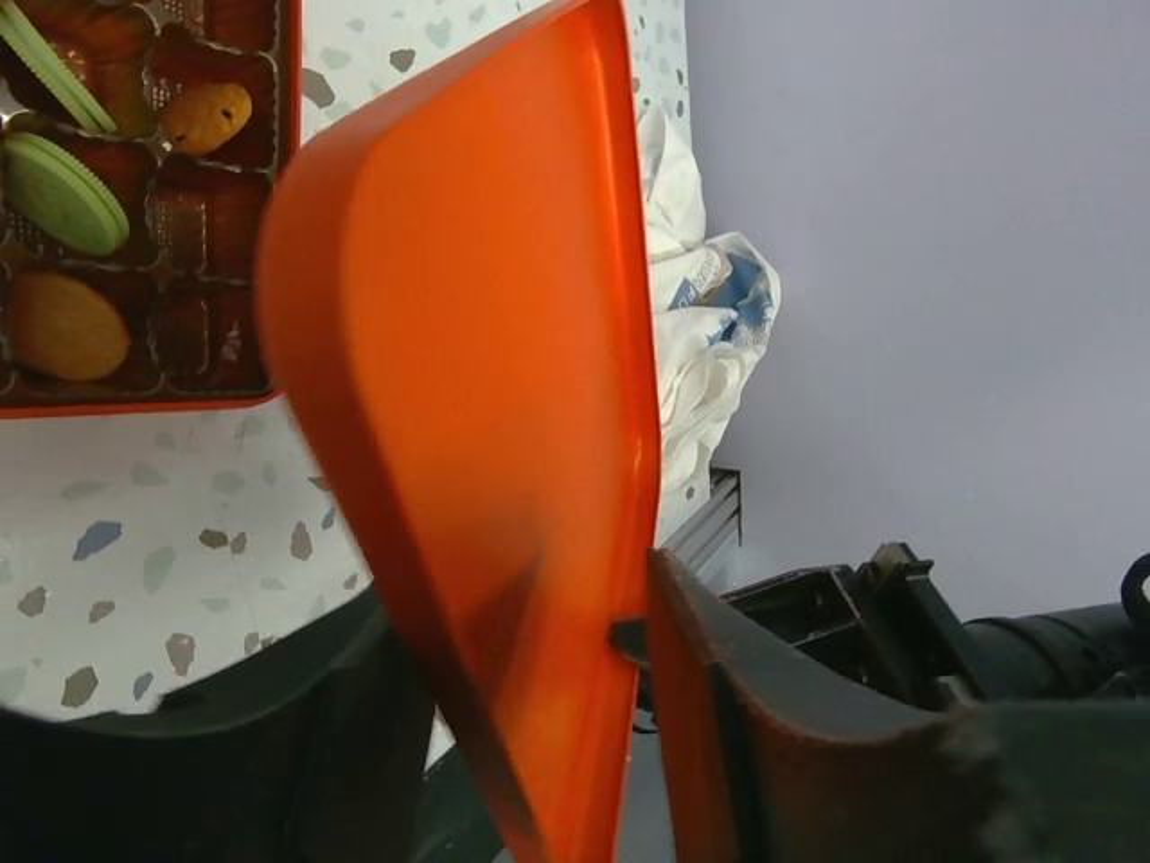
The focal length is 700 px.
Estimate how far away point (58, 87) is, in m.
0.218
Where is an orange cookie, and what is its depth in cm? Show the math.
Location: (69, 333)
Opposite edges: (51, 374), (82, 282)
Apparent size = sqrt((82 - 51)^2 + (374 - 282)^2) = 97 px
True size: about 3.3 cm
Distance = focal length * true size / apparent size = 700 * 3.3 / 97 = 23.8 cm
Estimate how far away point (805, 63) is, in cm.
62.0
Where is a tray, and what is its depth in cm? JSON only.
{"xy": [176, 283], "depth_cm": 25.7}
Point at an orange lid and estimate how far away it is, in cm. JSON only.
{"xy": [529, 547], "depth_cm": 13.7}
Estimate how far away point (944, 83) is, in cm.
57.0
